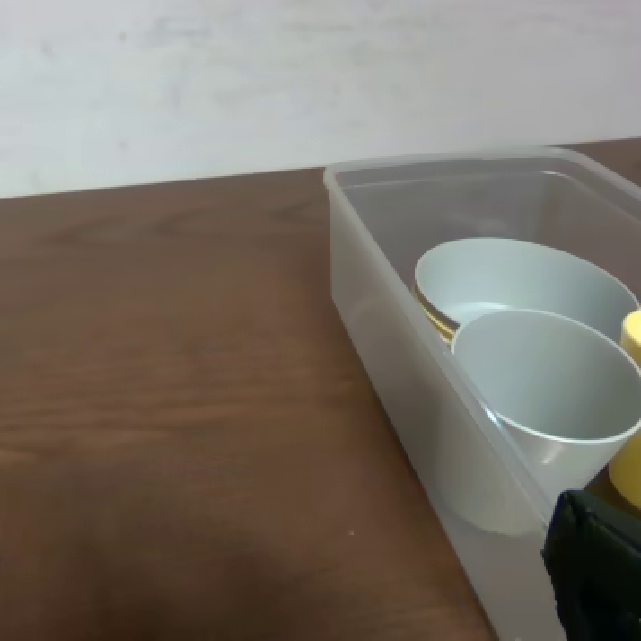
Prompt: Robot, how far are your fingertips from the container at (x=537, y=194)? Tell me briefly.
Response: Close to 15.2 in.

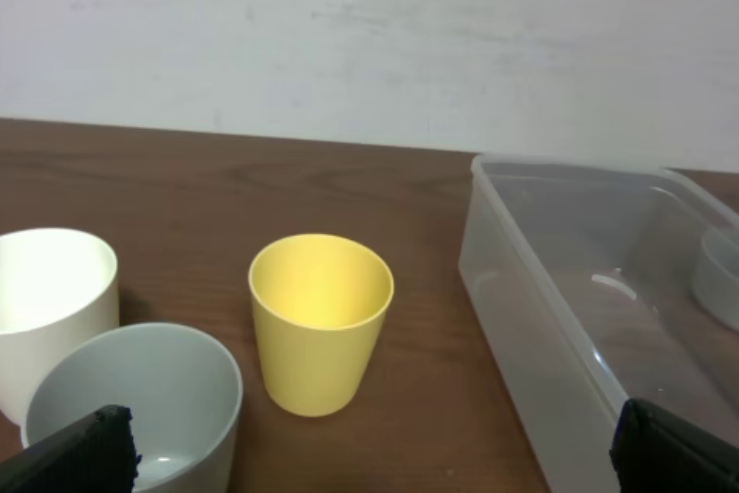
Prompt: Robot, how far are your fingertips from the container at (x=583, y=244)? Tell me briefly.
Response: Close to 15.1 in.

